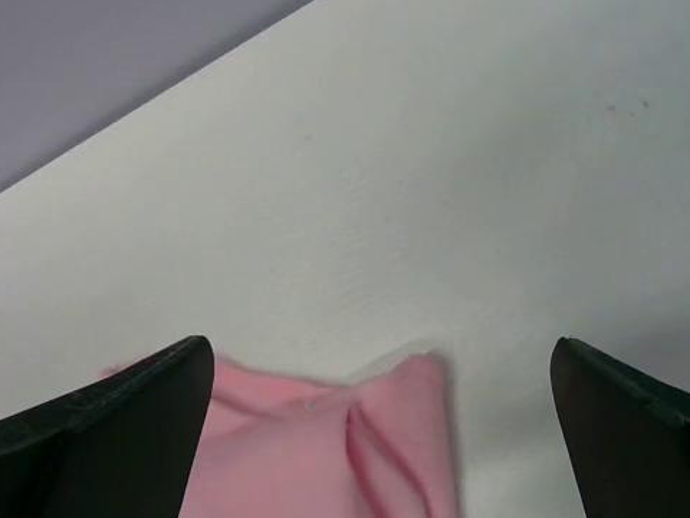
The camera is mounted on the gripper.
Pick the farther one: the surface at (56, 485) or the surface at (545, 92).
The surface at (545, 92)
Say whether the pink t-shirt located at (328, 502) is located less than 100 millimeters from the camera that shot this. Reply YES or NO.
NO
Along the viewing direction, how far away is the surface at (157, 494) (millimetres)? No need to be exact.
117 millimeters
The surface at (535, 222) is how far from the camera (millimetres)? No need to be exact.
302 millimeters
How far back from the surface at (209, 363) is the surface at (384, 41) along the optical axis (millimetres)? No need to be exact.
208 millimeters
